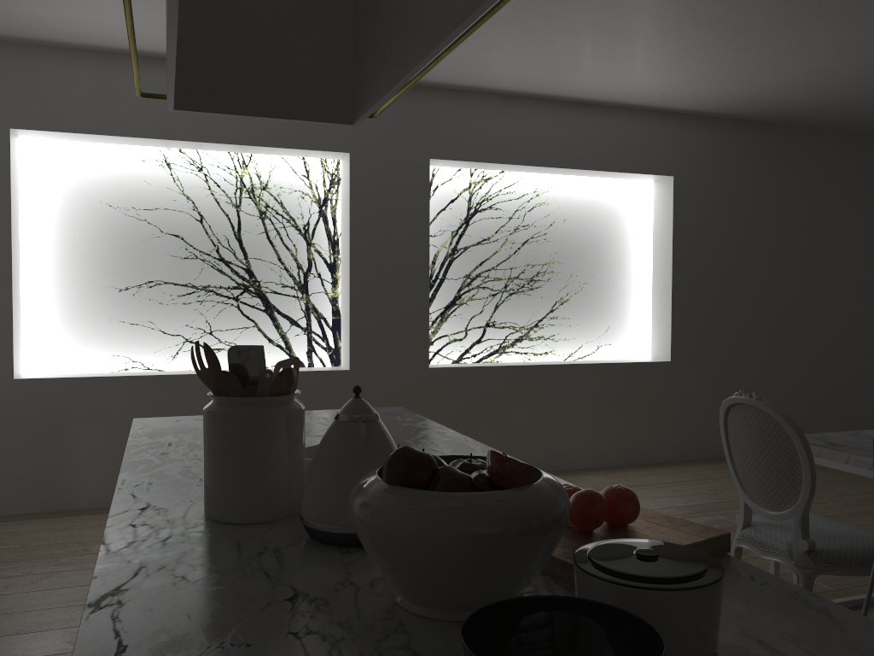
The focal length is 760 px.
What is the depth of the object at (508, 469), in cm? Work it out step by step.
Edge pixels: (486, 457), (534, 479)
Physical span ~ 6.4 cm
Span in the image = sqrt((534 - 486)**2 + (479 - 457)**2) = 53 px
Depth = focal length * physical span / span in the image = 760 * 6.4 / 53 = 91.8 cm
